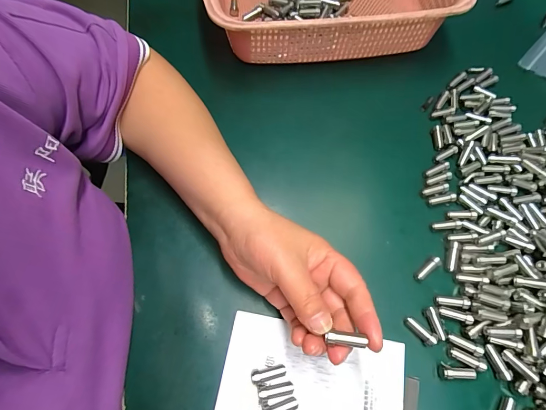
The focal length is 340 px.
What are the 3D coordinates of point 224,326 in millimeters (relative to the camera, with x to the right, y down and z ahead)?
(-41, 102, 284)

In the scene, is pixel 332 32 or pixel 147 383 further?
pixel 332 32

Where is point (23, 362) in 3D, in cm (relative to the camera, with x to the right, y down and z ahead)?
(-15.2, 9.6, 20.7)

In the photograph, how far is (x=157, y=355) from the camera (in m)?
0.273

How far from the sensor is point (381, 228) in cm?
33.0

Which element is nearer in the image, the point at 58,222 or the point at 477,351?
the point at 58,222

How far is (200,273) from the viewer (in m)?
0.306

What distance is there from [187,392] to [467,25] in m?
0.587

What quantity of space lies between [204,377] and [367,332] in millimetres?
135

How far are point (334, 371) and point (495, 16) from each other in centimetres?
53.0

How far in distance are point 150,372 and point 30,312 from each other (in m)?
0.101

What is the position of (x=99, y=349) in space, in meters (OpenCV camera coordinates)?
(-0.127, 0.105, 0.247)

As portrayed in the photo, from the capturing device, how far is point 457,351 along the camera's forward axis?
27.4 cm

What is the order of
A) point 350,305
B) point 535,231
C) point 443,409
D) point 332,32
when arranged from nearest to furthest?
point 350,305
point 443,409
point 535,231
point 332,32

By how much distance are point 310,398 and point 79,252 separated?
8.13 inches

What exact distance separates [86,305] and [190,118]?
17.2 cm

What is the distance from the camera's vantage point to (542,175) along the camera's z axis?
343mm

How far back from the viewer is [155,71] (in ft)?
1.037

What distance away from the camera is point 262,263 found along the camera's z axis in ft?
0.795

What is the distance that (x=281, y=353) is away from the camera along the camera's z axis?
27.6 centimetres

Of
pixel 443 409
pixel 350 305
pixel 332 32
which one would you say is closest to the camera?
pixel 350 305

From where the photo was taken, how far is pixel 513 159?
35.1 centimetres

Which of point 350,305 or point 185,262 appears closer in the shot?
point 350,305
